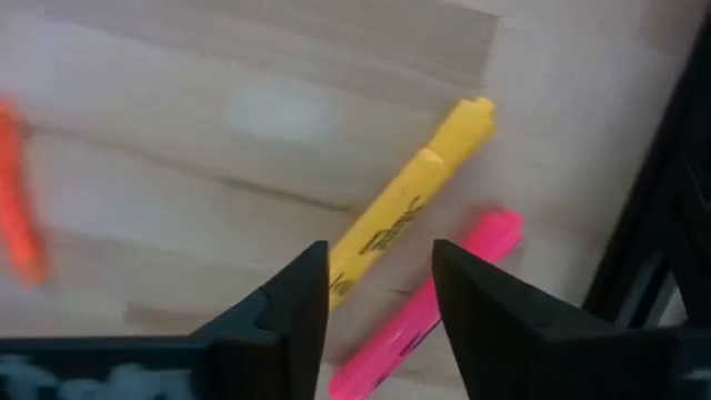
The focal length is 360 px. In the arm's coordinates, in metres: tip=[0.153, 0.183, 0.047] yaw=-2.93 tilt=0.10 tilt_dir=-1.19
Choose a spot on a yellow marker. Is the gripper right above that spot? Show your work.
Yellow marker: pixel (406, 206)
Going straight down, the gripper lands at: (381, 215)
Gap right in the image: about 0.010 m
Gap up in the image: about 0.004 m
Image right, in the arm's axes = (cos(yaw), sin(yaw)) = (cos(-2.93), sin(-2.93)) = (-0.978, -0.210)
Image up, in the arm's axes = (-sin(yaw), cos(yaw)) = (0.210, -0.978)
Move = gap right * image right + gap up * image up = 0.010 * (-0.978, -0.210) + 0.004 * (0.210, -0.978) = (-0.009, -0.006) m
New position = tip + move = (0.153, 0.183) + (-0.009, -0.006) = (0.144, 0.177) m
Distance to move = sqrt((-0.009)^2 + (-0.006)^2) = 0.011 m
Lined up (within 0.02 m)? 0.011 < 0.02, so yes
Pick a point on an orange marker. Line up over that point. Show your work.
Orange marker: pixel (20, 227)
Going straight down, the gripper lands at: (381, 215)
Gap right in the image: about -0.165 m
Gap up in the image: about -0.010 m
Image right, in the arm's axes = (cos(yaw), sin(yaw)) = (cos(-2.93), sin(-2.93)) = (-0.978, -0.210)
Image up, in the arm's axes = (-sin(yaw), cos(yaw)) = (0.210, -0.978)
Move = gap right * image right + gap up * image up = -0.165 * (-0.978, -0.210) + (-0.010) * (0.210, -0.978) = (0.159, 0.044) m
New position = tip + move = (0.153, 0.183) + (0.159, 0.044) = (0.312, 0.227) m
Distance to move = sqrt(0.159^2 + 0.044^2) = 0.165 m
Lined up already (within 0.02 m)? 0.165 >= 0.02, so no
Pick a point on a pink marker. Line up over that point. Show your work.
Pink marker: pixel (428, 300)
Going straight down, the gripper lands at: (381, 215)
Gap right in the image: about 0.022 m
Gap up in the image: about -0.040 m
Image right, in the arm's axes = (cos(yaw), sin(yaw)) = (cos(-2.93), sin(-2.93)) = (-0.978, -0.210)
Image up, in the arm's axes = (-sin(yaw), cos(yaw)) = (0.210, -0.978)
Move = gap right * image right + gap up * image up = 0.022 * (-0.978, -0.210) + (-0.040) * (0.210, -0.978) = (-0.030, 0.035) m
New position = tip + move = (0.153, 0.183) + (-0.030, 0.035) = (0.123, 0.218) m
Distance to move = sqrt((-0.030)^2 + 0.035^2) = 0.046 m
Lined up already (within 0.02 m)? 0.046 >= 0.02, so no
